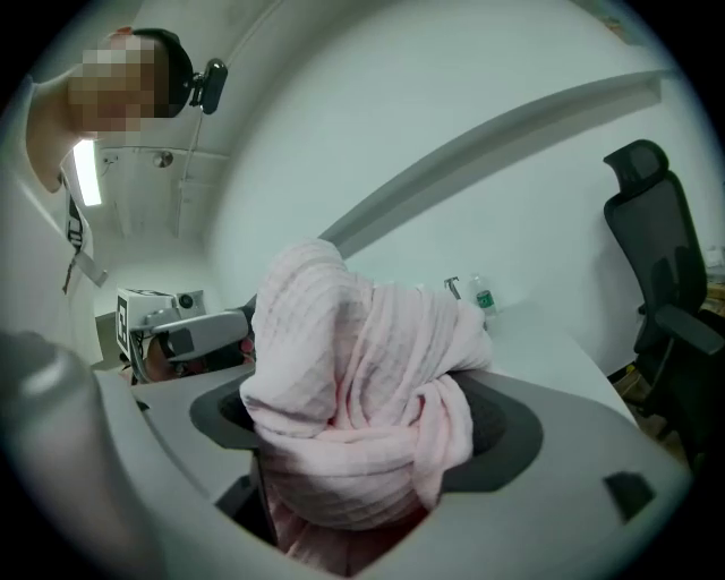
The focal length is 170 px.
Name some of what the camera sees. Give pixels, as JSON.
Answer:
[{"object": "cloth", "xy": [351, 373]}]

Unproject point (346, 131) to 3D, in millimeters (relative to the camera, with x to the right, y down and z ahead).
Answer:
(-58, -771, 696)

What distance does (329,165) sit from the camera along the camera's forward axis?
2.589ft

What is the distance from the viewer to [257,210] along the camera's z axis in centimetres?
120.2

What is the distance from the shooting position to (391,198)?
0.803 meters

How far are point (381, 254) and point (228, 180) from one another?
1.902 m

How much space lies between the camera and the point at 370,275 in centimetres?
96.8

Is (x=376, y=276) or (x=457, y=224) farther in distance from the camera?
(x=376, y=276)

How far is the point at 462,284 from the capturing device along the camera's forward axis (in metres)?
0.720

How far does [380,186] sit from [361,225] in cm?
28.1

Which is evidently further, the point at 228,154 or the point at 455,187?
the point at 228,154

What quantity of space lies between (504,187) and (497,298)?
0.485 m

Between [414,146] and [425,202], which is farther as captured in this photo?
[425,202]

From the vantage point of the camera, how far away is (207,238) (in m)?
2.113

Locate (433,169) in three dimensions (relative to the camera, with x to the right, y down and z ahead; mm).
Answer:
(347, -529, 662)

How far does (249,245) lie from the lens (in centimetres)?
136.6

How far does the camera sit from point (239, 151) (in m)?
1.244

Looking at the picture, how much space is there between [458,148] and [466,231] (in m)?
0.363
